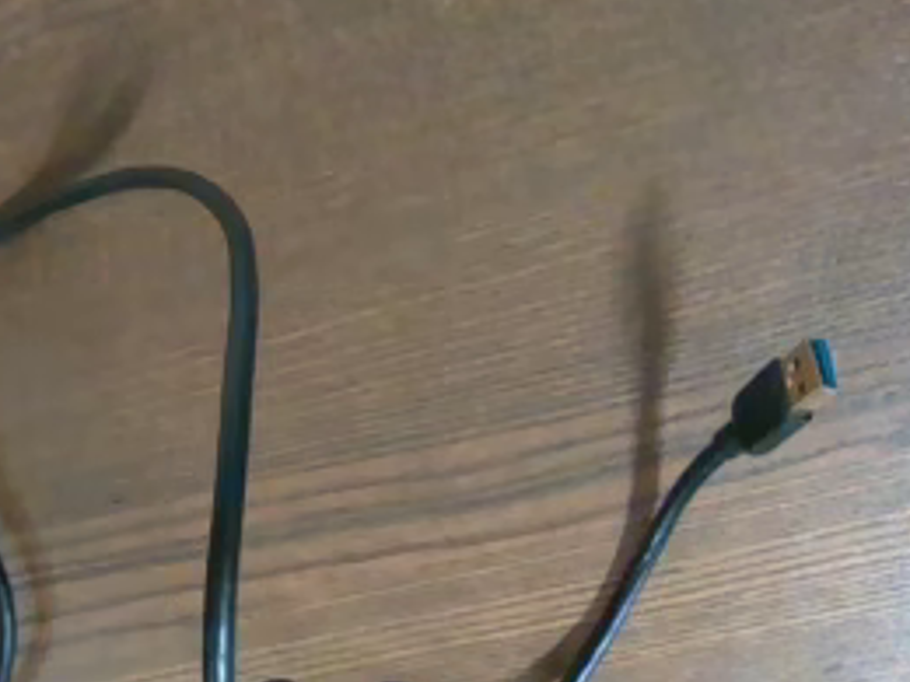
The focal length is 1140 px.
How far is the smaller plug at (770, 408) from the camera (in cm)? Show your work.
True size ≈ 3.1 cm
Edge pixels: (735, 440), (831, 354)
Apparent size = √((831 − 735)² + (440 − 354)²) = 129 px
Depth = focal length × true size ÷ apparent size = 1140 × 3.1 ÷ 129 = 27.4 cm
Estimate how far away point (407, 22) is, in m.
0.29
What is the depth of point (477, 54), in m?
0.29
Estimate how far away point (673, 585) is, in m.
0.30
